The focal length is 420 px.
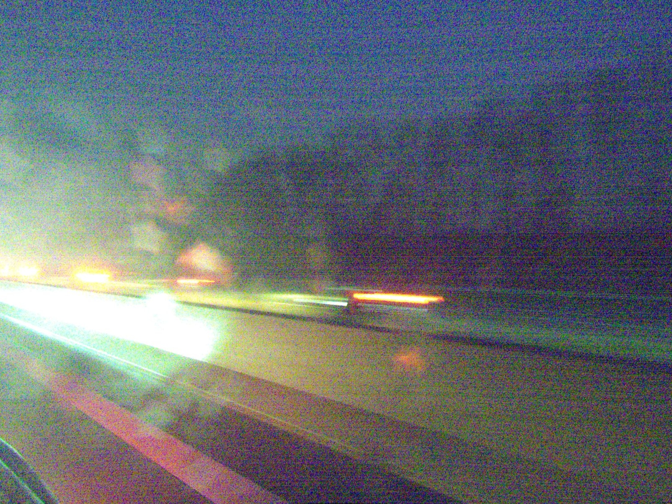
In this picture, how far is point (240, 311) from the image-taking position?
1759 cm

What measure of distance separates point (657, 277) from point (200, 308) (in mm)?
27119

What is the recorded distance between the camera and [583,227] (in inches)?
1316

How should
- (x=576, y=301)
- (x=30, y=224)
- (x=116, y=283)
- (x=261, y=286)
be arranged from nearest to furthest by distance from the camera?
1. (x=30, y=224)
2. (x=576, y=301)
3. (x=116, y=283)
4. (x=261, y=286)

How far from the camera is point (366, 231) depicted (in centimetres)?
4838

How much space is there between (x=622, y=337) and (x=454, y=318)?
4577 millimetres

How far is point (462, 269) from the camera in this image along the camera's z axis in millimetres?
35137

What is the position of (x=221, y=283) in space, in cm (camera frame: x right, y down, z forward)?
(-802, 215, 2964)

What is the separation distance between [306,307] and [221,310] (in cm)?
399

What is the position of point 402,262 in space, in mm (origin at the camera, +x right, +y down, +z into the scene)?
(6550, 1031, 40693)

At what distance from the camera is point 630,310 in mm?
23738

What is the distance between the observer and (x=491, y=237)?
3808 centimetres

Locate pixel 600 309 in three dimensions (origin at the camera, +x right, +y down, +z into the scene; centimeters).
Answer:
(1598, 336, 2502)

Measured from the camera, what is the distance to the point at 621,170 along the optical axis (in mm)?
37070

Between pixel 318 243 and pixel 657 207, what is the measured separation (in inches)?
1290

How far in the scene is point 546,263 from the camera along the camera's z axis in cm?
3173

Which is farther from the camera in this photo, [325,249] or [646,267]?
[325,249]

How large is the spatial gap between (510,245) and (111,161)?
38034 mm

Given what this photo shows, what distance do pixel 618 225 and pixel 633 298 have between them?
10793 millimetres

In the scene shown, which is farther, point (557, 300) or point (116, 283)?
point (116, 283)

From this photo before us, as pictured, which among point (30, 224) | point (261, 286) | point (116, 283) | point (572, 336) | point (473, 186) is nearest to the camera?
point (30, 224)

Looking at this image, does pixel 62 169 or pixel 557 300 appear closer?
pixel 62 169

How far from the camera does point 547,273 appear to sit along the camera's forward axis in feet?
99.7
